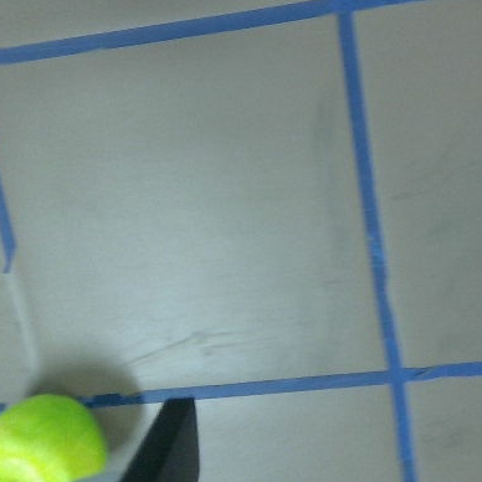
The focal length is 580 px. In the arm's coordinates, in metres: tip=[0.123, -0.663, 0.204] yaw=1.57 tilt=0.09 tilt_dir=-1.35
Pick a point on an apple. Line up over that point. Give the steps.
Apple: at (44, 445)
Where the gripper would land: (376, 246)
Gap right in the image ~ -0.205 m
Gap up in the image ~ -0.114 m
Image right, in the arm's axes = (cos(yaw), sin(yaw)) = (cos(1.57), sin(1.57)) = (0.001, 1.000)
Image up, in the arm's axes = (-sin(yaw), cos(yaw)) = (-1.000, 0.001)
Move = gap right * image right + gap up * image up = -0.205 * (0.001, 1.000) + (-0.114) * (-1.000, 0.001) = (0.114, -0.205) m
New position = tip + move = (0.123, -0.663) + (0.114, -0.205) = (0.237, -0.868) m
Distance to move = sqrt(0.114**2 + (-0.205)**2) = 0.235 m
Already lined up (within 0.02 m)? 0.235 >= 0.02, so no
